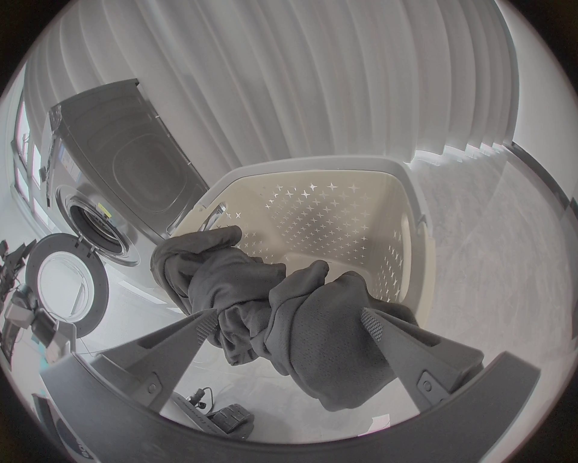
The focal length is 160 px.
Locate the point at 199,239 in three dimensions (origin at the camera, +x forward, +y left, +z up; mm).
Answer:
(235, 147, -13)

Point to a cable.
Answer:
(212, 399)

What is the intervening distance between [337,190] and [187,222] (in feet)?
0.985

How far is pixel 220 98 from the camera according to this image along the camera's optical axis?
0.444 meters

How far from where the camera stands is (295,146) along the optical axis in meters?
0.603

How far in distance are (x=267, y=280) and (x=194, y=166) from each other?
68.3cm

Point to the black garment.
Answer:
[313, 337]

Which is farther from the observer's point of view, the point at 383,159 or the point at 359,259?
the point at 359,259

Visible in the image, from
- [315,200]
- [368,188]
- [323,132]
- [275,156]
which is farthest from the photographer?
[275,156]

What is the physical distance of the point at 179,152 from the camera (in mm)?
535

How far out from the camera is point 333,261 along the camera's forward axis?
464mm

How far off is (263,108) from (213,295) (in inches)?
25.64

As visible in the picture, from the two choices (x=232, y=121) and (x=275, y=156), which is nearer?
(x=232, y=121)

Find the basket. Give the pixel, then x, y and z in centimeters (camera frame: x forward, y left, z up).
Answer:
(361, 162), at (21.7, -11.1, 10.6)

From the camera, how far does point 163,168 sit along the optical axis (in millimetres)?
449

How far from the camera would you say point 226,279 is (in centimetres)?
17.1

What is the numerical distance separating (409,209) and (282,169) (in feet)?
0.754

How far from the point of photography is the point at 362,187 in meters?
0.241

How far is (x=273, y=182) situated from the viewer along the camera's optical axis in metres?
0.327

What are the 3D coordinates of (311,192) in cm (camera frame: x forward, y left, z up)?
(30.5, -4.3, 7.7)
